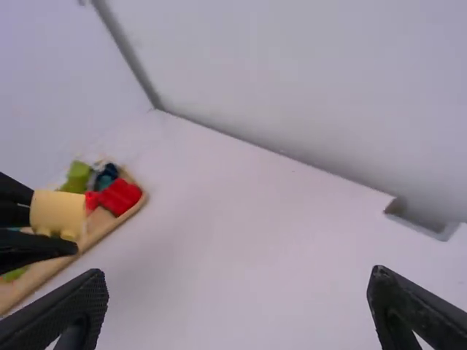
<question>What is the distance between the camera and the rounded yellow block at (57, 211)? Tell me briefly.</question>
<answer>Roughly 0.21 meters.</answer>
<question>How far should the hand move laterally to line up with the rounded yellow block at (57, 211)? Tell me briefly.</question>
<answer>About 0.13 meters to the left.</answer>
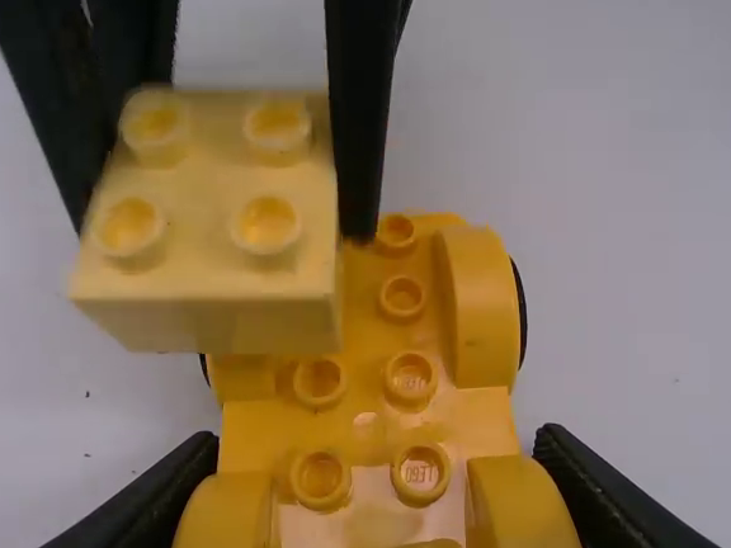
<question>What is the distance between the camera and the paler yellow block at (210, 241)? Tell me briefly.</question>
<answer>Roughly 0.06 meters.</answer>
<question>How far should the hand move laterally to line up with the paler yellow block at (210, 241)? Tell me briefly.</question>
<answer>About 0.02 meters to the left.</answer>
